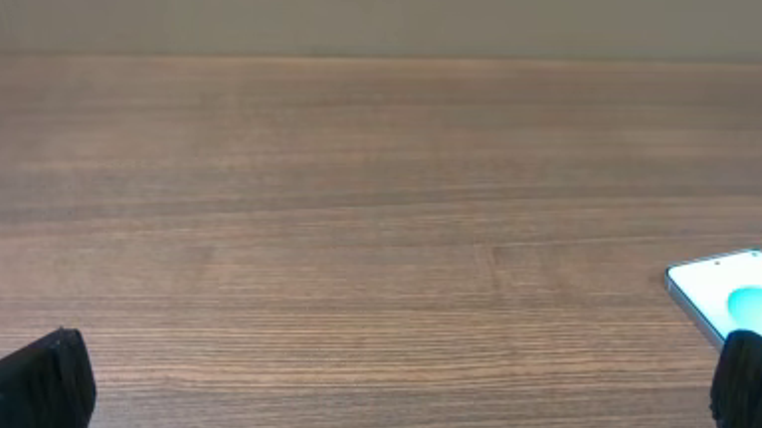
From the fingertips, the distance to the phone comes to 31.5 cm.
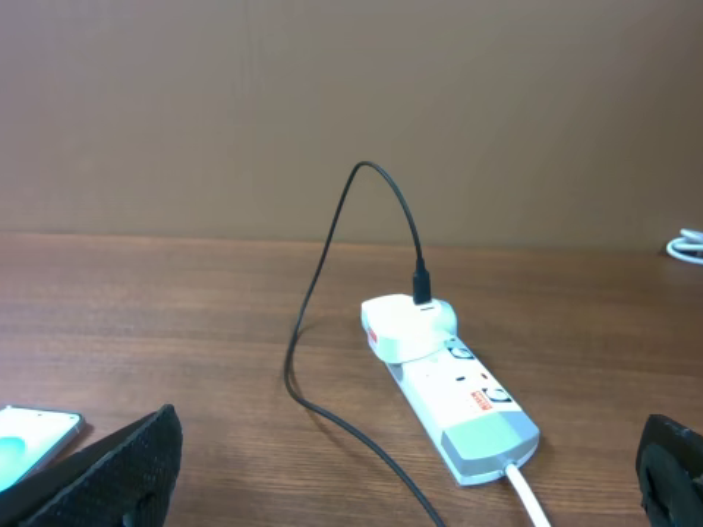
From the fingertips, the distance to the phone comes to 35.5 cm.
